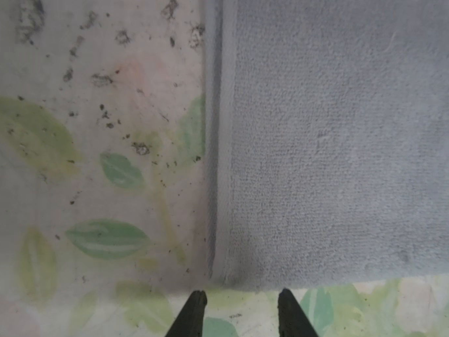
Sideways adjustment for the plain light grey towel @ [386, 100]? right by 7.8 cm
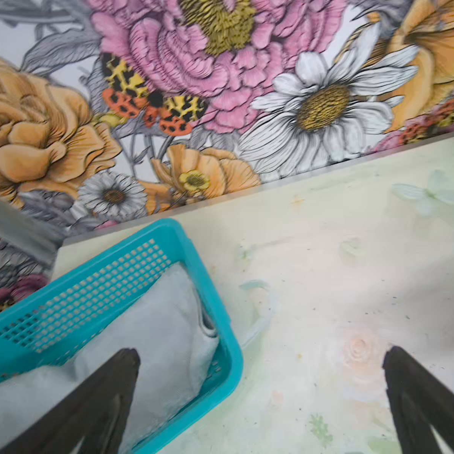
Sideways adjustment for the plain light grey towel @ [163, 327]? left by 15.8 cm
